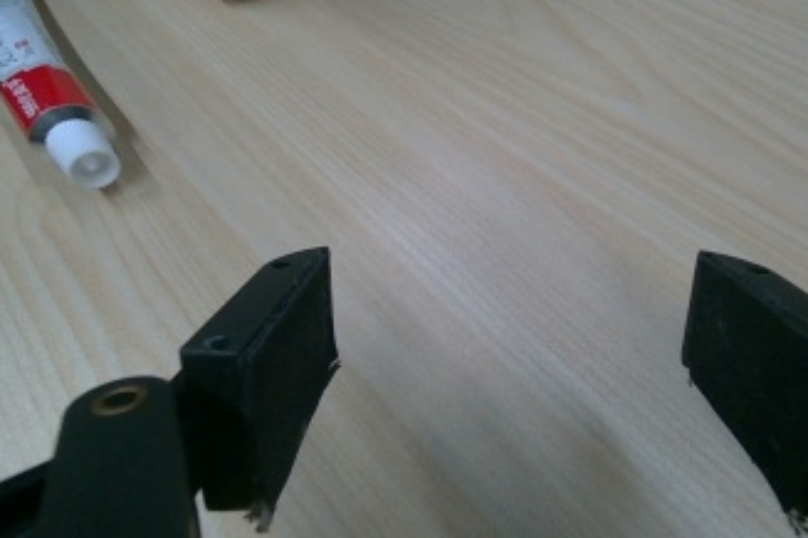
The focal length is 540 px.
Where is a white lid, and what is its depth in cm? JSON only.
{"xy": [80, 149], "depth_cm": 14.8}
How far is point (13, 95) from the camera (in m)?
0.159
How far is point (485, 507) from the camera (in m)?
0.115
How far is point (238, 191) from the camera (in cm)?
16.3
